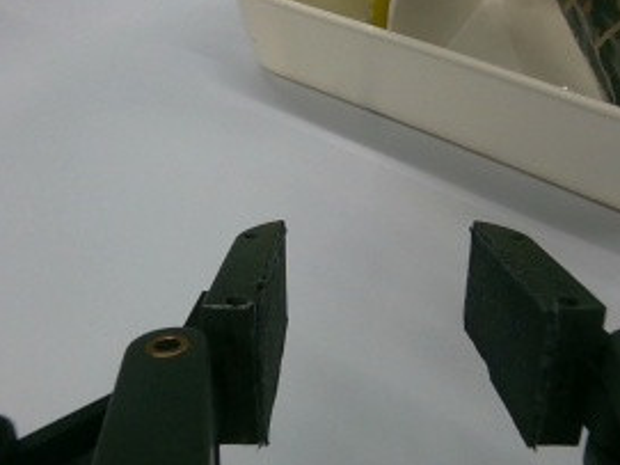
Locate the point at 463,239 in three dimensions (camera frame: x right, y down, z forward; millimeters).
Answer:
(58, 3, 186)

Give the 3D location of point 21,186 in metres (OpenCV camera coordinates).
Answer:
(-0.124, -0.020, 0.219)

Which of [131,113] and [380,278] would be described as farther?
[131,113]

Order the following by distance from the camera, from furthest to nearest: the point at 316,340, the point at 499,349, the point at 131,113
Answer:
the point at 131,113 → the point at 316,340 → the point at 499,349

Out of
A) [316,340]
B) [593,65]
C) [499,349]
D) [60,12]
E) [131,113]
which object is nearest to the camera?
[499,349]

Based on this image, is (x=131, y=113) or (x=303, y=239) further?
(x=131, y=113)

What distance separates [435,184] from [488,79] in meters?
0.05

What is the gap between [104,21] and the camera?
296 millimetres

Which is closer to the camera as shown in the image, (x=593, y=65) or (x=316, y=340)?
(x=316, y=340)

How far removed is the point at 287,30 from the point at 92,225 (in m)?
0.11

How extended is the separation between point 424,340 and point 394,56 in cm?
10.6

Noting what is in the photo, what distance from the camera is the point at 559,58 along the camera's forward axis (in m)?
0.24

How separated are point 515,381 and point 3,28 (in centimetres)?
33.7

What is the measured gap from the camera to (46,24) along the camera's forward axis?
0.978ft

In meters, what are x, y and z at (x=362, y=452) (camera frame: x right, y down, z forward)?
(0.016, 0.064, 0.145)

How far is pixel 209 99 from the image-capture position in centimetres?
24.6

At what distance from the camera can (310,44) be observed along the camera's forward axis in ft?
0.69

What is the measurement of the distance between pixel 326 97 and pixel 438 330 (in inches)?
5.07

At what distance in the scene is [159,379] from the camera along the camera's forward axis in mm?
64

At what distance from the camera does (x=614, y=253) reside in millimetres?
177

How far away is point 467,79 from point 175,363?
0.492 ft

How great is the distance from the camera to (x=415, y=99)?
19.9 centimetres

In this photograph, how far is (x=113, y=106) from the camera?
248 mm
